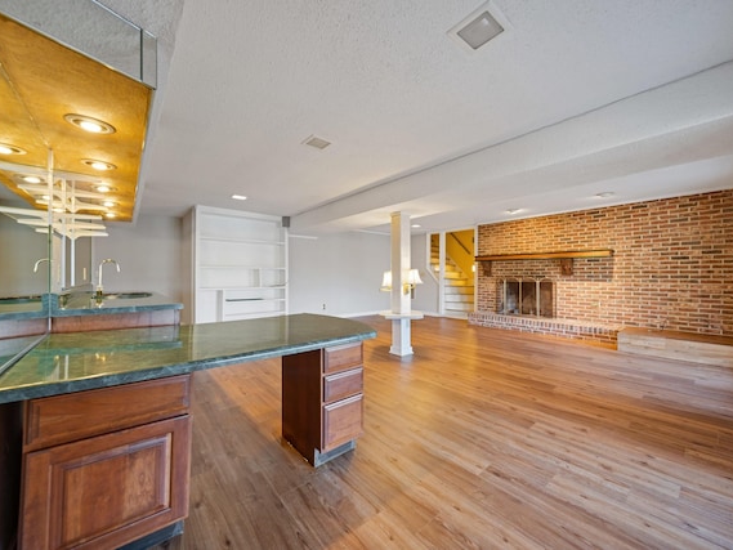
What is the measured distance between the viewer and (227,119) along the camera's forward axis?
2.49 meters

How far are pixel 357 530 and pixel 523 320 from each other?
559 cm

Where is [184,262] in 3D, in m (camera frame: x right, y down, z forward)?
(-3.61, -0.26, 6.42)

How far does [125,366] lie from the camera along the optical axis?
50.9 inches

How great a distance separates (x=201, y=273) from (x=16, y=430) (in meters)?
5.08

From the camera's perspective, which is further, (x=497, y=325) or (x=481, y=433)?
(x=497, y=325)

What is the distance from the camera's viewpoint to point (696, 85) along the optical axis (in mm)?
1818

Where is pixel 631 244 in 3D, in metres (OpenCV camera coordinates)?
(4.45, -0.52, 5.02)

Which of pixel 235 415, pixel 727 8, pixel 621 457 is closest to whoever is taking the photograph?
pixel 727 8

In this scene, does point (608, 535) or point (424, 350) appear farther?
point (424, 350)

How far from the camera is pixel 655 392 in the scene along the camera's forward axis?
118 inches

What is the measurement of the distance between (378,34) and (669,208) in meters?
5.59

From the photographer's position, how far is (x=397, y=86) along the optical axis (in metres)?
2.00

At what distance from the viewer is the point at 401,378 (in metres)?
3.56

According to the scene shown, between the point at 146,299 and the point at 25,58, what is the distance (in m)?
1.85

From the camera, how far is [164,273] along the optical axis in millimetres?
6414

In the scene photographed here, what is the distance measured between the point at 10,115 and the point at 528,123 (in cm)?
303

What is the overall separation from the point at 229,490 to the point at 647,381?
13.5 feet

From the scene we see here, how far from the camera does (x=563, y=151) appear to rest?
2389 millimetres

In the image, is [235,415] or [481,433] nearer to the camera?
[481,433]

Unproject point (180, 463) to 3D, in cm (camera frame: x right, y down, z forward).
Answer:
(-80, 82, 140)

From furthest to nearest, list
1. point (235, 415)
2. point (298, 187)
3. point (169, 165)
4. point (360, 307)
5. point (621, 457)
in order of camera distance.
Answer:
point (360, 307), point (298, 187), point (169, 165), point (235, 415), point (621, 457)

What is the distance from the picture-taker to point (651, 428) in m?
2.31
